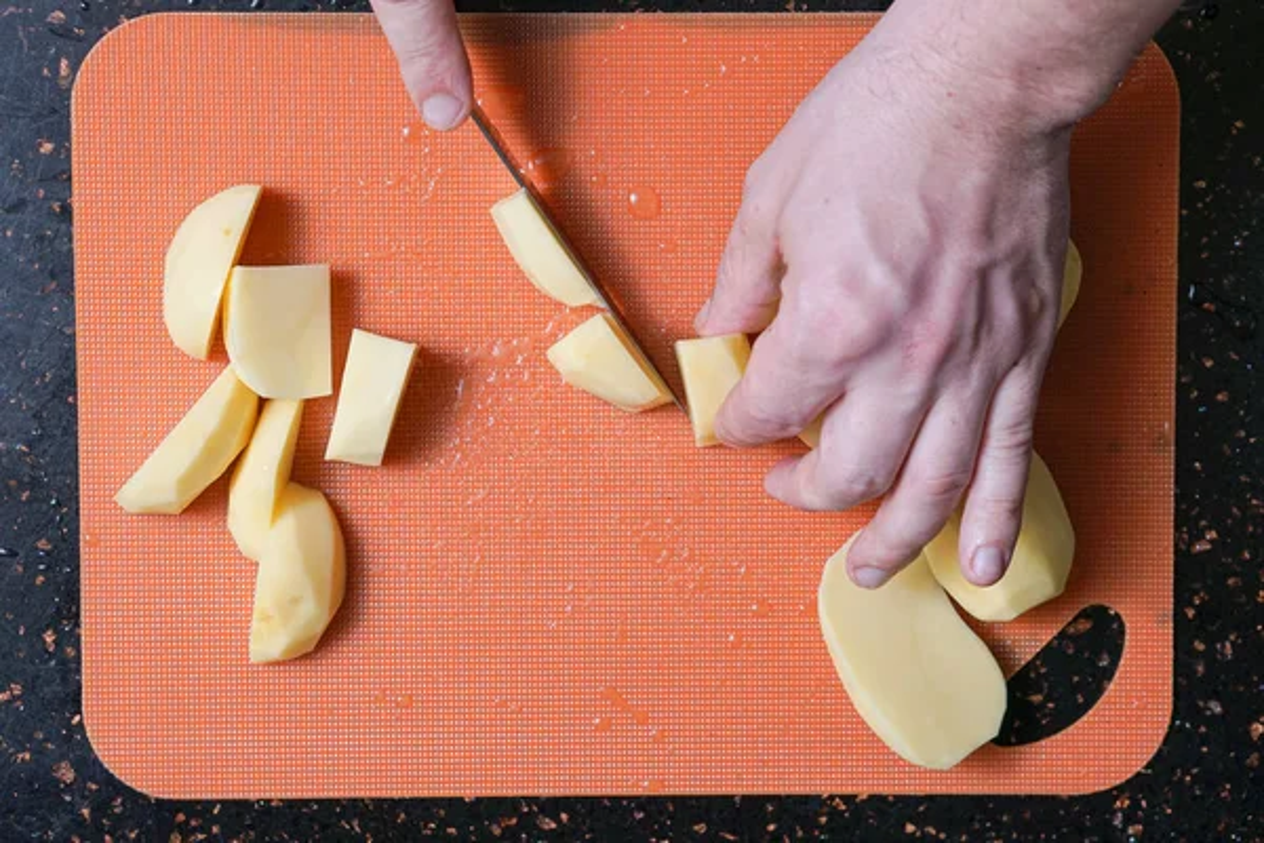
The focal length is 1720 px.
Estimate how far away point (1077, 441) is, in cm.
57.1
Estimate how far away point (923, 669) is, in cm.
55.6
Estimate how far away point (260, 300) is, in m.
0.549
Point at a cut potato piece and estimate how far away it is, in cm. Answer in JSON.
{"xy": [911, 664], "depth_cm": 55.5}
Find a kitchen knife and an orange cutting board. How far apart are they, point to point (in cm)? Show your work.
Kitchen knife: pixel (565, 243), depth ≈ 55.7 cm
Orange cutting board: pixel (521, 471), depth ≈ 56.7 cm
Difference across the image ≈ 7.5 cm
Depth difference = 56.7 − 55.7 = 1.0 cm
Distance = √(difference across the image² + depth difference²) = √(7.5² + 1.0²) = 7.6 cm
